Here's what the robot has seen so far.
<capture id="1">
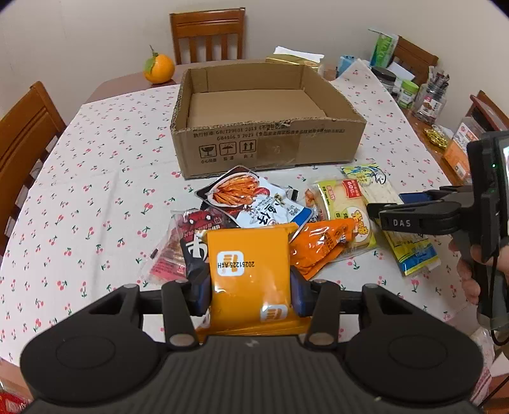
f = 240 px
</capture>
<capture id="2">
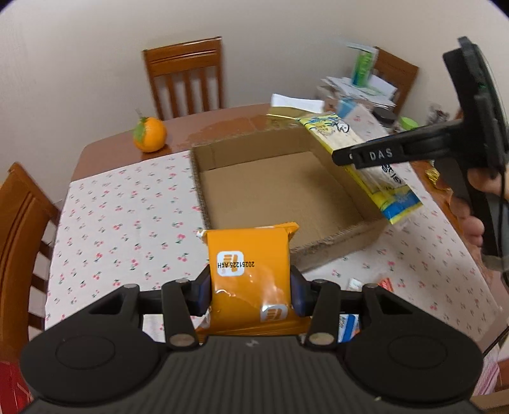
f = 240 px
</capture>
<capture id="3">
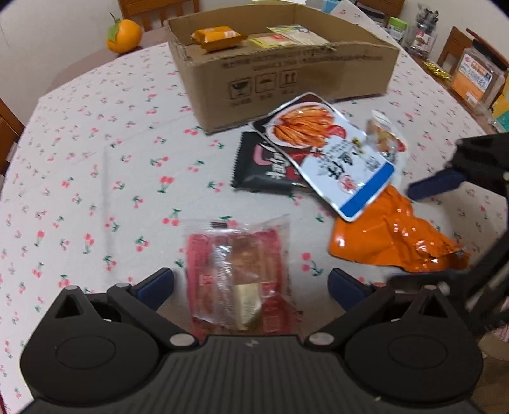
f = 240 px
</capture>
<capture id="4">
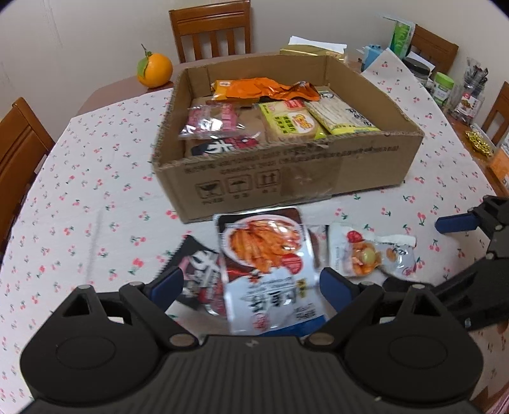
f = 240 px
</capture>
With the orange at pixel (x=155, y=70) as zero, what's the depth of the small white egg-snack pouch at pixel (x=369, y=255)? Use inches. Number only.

-8.4

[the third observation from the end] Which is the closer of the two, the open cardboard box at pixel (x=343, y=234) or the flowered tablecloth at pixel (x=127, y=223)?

open cardboard box

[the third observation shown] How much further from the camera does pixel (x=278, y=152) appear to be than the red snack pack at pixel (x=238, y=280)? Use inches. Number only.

1.9

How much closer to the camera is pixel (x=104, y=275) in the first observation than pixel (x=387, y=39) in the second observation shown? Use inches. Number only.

30.8

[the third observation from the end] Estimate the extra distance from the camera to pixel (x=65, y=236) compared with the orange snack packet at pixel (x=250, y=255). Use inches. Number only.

8.5

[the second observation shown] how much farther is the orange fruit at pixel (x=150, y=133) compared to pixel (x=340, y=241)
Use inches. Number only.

6.9

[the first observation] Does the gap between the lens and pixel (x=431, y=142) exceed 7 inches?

yes

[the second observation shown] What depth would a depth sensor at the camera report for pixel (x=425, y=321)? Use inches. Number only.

2.3

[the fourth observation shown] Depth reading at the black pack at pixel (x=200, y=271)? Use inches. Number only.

7.0

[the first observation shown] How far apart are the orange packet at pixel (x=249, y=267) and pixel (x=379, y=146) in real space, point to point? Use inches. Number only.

14.3

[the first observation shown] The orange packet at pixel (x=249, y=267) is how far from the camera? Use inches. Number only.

5.1

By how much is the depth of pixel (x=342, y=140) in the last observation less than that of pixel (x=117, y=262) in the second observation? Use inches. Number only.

6.1

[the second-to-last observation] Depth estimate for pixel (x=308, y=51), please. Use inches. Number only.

6.7

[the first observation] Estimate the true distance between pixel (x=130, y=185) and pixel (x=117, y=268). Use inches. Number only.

4.9

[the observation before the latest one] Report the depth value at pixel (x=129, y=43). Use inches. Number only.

13.5

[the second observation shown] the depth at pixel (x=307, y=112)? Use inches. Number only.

19.4

